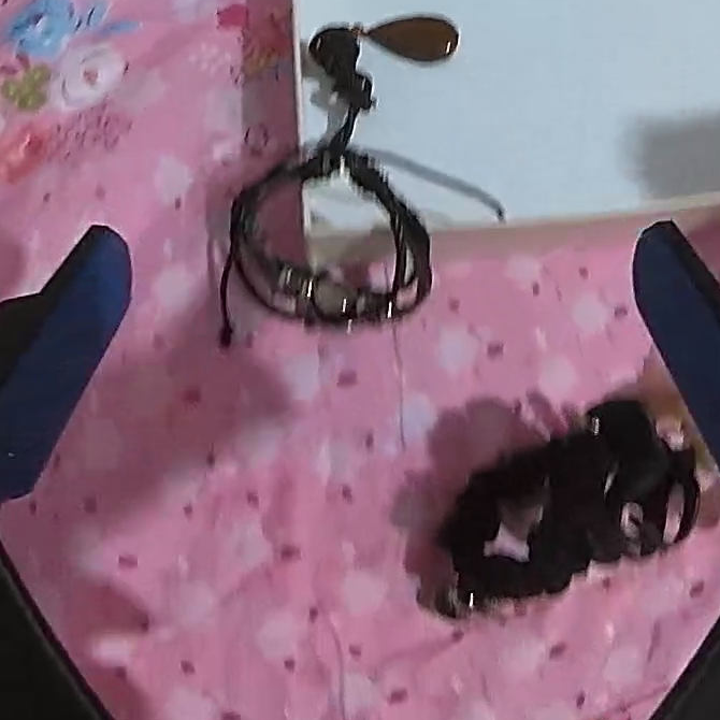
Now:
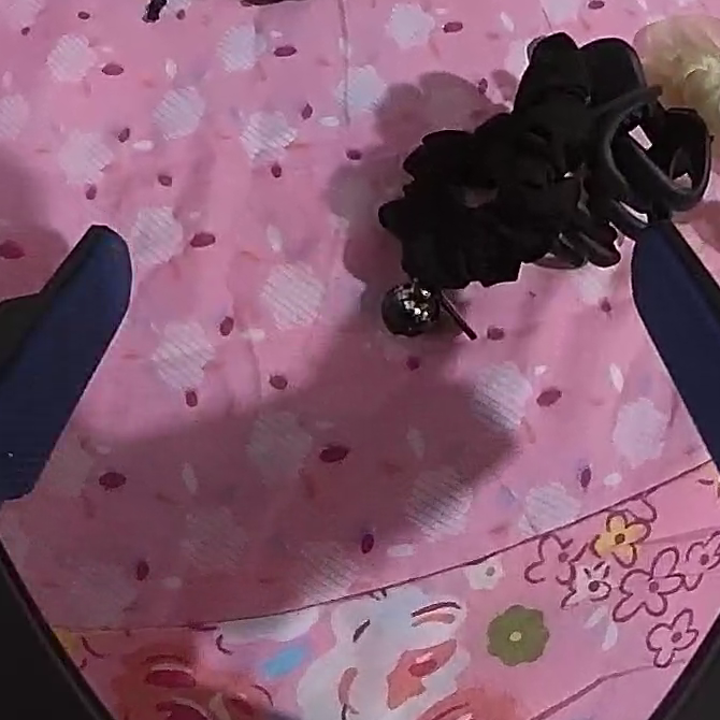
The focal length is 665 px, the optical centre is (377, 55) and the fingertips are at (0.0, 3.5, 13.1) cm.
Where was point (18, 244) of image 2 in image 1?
[132, 557]
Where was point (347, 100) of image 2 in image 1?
[403, 427]
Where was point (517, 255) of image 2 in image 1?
[542, 583]
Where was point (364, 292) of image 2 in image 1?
[421, 588]
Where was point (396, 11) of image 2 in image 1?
[444, 335]
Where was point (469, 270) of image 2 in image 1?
[504, 589]
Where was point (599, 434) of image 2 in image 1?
[593, 671]
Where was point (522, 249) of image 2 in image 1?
[546, 581]
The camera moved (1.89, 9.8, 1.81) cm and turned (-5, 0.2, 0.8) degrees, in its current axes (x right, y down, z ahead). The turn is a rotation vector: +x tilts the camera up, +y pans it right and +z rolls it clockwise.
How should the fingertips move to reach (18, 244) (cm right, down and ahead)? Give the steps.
Match in image 1: (132, 557)
Lens distortion: too large to triangulate
Depth ~ 15.7 cm
Right of the camera ~ -9.8 cm
Down from the camera ~ 5.2 cm
Offset = (right, down, depth) - fingertips = (-9.8, 5.2, 15.7) - (0.0, 3.5, 13.1) = (-9.8, 1.7, 2.6) cm
Is that point where the fingertips would close? no
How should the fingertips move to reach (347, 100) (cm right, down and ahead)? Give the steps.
Match in image 1: (403, 427)
Lens distortion: too large to triangulate
Depth ~ 19.8 cm
Right of the camera = (x - centre x) * depth / focal length = (347 - 377) * 19.8 / 665 = -0.9 cm
Down from the camera = (y - centre y) * depth / focal length = (100 - 55) * 19.8 / 665 = 1.3 cm
Offset = (right, down, depth) - fingertips = (-0.9, 1.3, 19.8) - (0.0, 3.5, 13.1) = (-0.9, -2.2, 6.7) cm
Is that point where the fingertips would close? no
